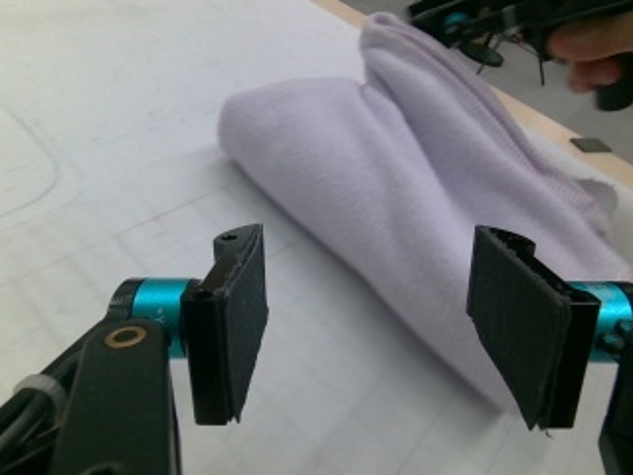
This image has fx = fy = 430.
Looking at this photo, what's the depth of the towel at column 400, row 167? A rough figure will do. 19cm.
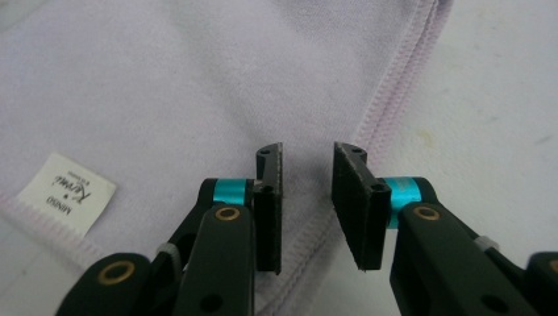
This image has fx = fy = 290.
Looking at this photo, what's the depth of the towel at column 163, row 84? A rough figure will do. 16cm.
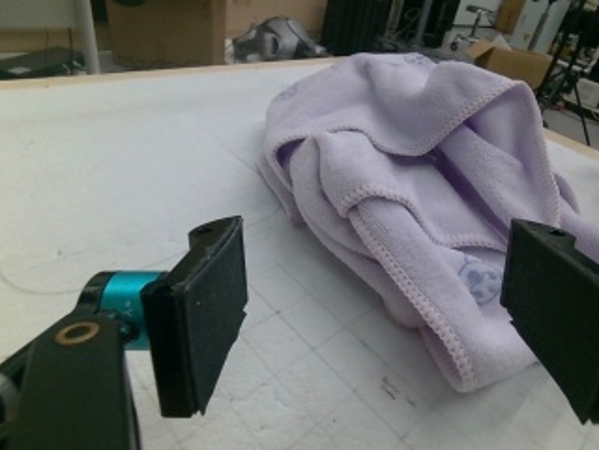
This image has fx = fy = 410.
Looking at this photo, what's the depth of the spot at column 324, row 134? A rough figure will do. 20cm.
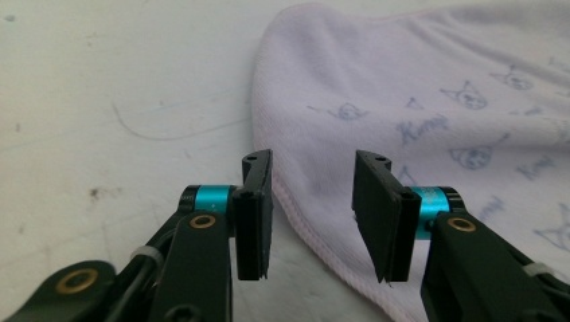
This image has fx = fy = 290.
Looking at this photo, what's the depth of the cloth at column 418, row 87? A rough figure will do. 19cm.
